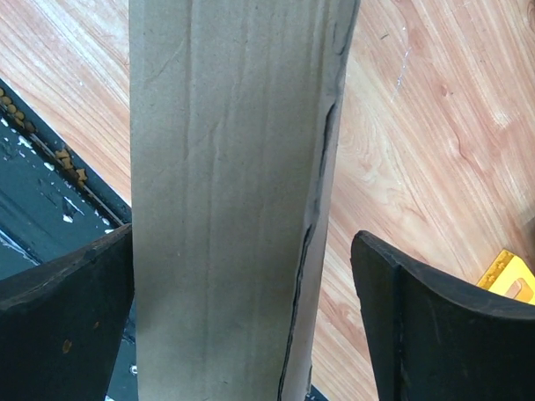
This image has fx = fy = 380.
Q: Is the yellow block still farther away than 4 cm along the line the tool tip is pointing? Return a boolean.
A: true
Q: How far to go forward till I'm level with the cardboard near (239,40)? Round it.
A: 2 cm
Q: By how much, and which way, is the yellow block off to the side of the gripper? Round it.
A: right 25 cm
